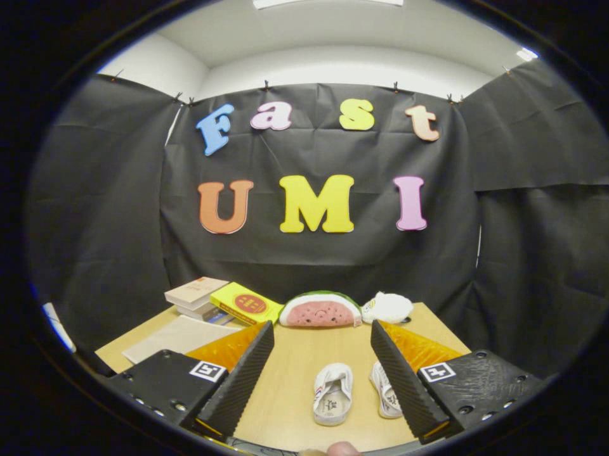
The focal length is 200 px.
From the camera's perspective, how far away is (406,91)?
33.92 inches

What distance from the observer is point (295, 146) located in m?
0.96

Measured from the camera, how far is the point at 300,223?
96.2cm

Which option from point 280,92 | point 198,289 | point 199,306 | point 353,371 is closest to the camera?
point 353,371

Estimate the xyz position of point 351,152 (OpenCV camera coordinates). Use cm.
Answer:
(21.9, -43.0, 92.3)

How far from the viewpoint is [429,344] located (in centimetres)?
8.6

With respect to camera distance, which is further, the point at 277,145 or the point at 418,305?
the point at 277,145

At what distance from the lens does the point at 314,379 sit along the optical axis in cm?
37.3

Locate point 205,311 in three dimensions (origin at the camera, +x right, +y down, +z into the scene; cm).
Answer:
(-37.5, 34.4, 62.9)

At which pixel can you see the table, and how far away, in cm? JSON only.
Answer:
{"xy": [299, 361], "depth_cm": 46.0}

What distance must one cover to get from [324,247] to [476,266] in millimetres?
875

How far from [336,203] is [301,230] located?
21.6 centimetres

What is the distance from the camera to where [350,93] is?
0.91 meters

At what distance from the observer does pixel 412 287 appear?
899mm

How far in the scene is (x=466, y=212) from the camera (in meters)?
0.83

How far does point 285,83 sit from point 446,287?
65.88 inches

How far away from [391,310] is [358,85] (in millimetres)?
1355

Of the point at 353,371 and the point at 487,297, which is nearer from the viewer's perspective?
the point at 353,371
